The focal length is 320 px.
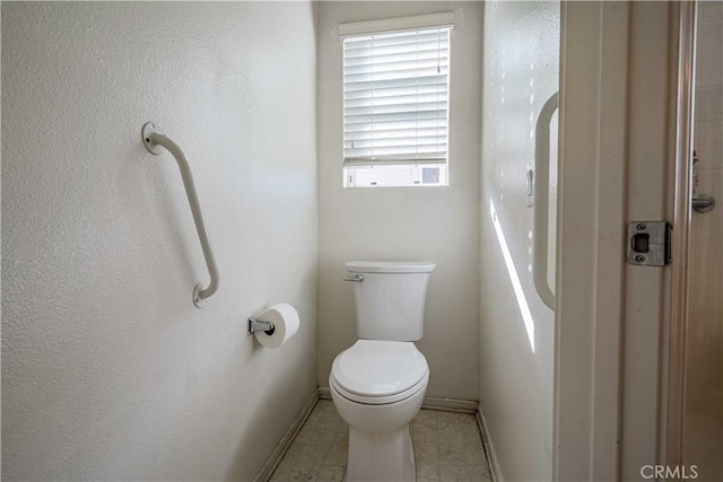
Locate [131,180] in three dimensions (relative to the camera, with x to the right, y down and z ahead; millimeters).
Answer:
(-494, -131, 685)

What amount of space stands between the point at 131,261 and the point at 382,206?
129 cm

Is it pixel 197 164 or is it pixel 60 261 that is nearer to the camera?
pixel 60 261

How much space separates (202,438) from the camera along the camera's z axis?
899mm

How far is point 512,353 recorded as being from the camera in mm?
1039

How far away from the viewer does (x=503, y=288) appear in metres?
1.16

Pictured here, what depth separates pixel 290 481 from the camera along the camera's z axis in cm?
124

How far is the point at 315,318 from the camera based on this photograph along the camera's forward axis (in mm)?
1845

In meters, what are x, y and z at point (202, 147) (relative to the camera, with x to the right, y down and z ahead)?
(-0.45, -0.26, 0.90)

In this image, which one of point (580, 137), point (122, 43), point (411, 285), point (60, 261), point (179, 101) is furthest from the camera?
point (411, 285)

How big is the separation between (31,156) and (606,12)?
89cm

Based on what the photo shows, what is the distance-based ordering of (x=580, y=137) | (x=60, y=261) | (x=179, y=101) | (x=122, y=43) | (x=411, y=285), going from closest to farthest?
(x=580, y=137), (x=60, y=261), (x=122, y=43), (x=179, y=101), (x=411, y=285)

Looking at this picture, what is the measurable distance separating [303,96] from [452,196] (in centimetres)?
94

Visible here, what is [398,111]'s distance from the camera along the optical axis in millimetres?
1810

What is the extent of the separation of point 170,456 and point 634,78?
3.88ft

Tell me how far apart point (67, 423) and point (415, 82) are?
74.7 inches

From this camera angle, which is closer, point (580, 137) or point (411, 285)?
point (580, 137)

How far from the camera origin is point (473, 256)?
1716mm

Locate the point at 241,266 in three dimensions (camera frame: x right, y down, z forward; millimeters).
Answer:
(-406, 88, 1077)

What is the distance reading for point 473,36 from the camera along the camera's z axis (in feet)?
5.50

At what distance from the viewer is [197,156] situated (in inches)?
34.5

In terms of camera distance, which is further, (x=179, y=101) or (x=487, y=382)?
(x=487, y=382)

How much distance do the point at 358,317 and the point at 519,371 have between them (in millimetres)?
849
